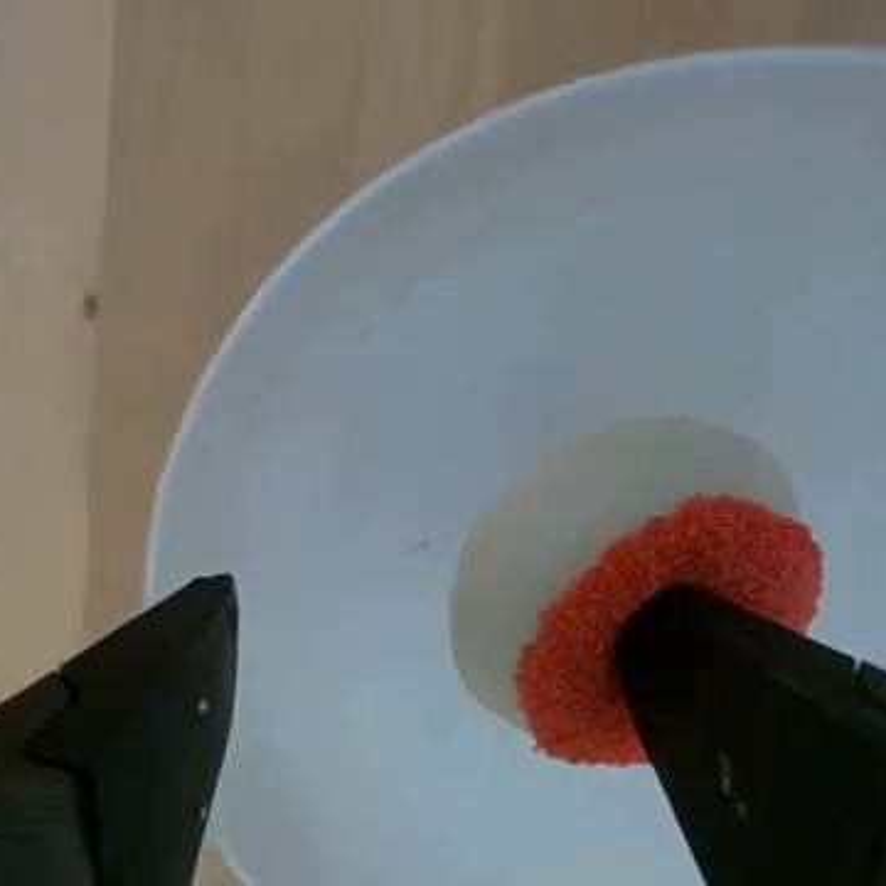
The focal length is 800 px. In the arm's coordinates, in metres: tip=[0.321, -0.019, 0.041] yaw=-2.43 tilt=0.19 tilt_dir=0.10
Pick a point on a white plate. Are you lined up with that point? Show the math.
White plate: pixel (778, 244)
Going straight down, the gripper lands at: (437, 487)
Gap right in the image ≈ 0.058 m
Gap up in the image ≈ 0.047 m
Image right, in the arm's axes = (cos(yaw), sin(yaw)) = (cos(-2.43), sin(-2.43)) = (-0.757, -0.653)
Image up, in the arm's axes = (-sin(yaw), cos(yaw)) = (0.653, -0.757)
Move = gap right × image right + gap up × image up = 0.058 × (-0.757, -0.653) + 0.047 × (0.653, -0.757) = (-0.013, -0.073) m
Goal = tip + move = (0.321, -0.019) + (-0.013, -0.073) = (0.308, -0.092) m
Distance to move = √((-0.013)² + (-0.073)²) = 0.074 m
Lined up (within 0.02 m)? 0.074 ≥ 0.02, so no
